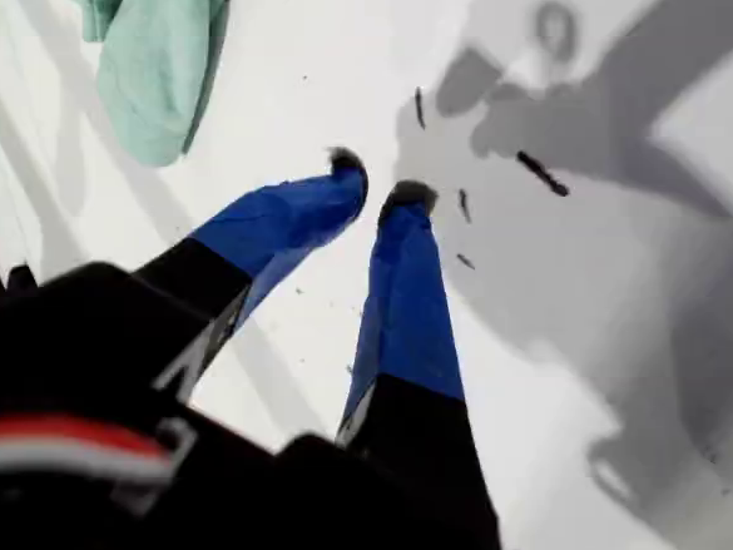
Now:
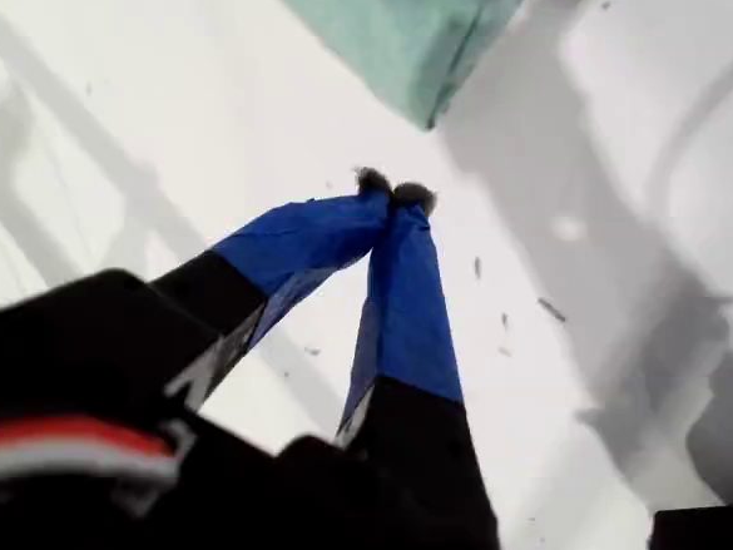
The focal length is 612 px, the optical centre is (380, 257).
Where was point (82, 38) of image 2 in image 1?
out of view
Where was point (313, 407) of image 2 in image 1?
[259, 363]
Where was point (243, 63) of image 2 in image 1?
out of view
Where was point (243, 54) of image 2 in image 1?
out of view
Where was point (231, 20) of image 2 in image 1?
out of view
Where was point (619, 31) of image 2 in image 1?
out of view
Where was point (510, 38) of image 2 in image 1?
out of view
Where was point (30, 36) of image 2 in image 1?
out of view
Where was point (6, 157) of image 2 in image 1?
out of view
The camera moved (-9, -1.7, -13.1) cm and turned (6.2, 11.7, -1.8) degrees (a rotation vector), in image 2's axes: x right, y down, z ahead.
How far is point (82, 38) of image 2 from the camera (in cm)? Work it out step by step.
In image 1: out of view, so can't triangulate
Estimated depth: about 48.7 cm
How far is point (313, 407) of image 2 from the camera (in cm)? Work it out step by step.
In image 1: (259, 363)
Lens distortion: small
Without the rotation = (259, 363) rotated by (-6.2, -11.7, 1.8) degrees = (112, 436)
Parallax in x = 112 - 313 = -201 px
Pixels from centre = 112 - 380 = -268 px
Depth = (focal length * move right - pixels from centre * move ahead) / parallax = (612 * (-9) - (-268) * (-13.1)) / (-201) = (-5508 - 3510.8) / (-201) = -9018.8 / (-201) = 44.9 cm
